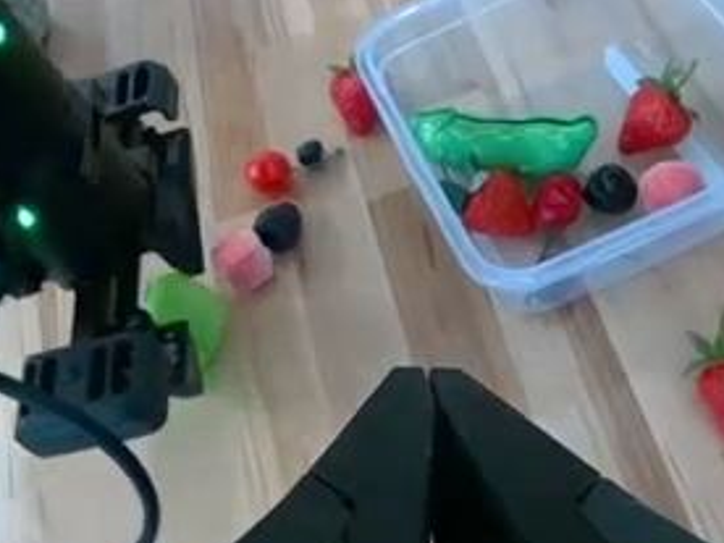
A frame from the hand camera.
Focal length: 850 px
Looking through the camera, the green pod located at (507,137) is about forty-two centimetres away.
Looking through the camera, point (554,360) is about thirty-seven centimetres away.
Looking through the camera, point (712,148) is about forty-one centimetres away.
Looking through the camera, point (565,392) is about thirty-seven centimetres away.
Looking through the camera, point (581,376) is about thirty-seven centimetres away.
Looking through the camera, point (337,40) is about fifty-one centimetres away.
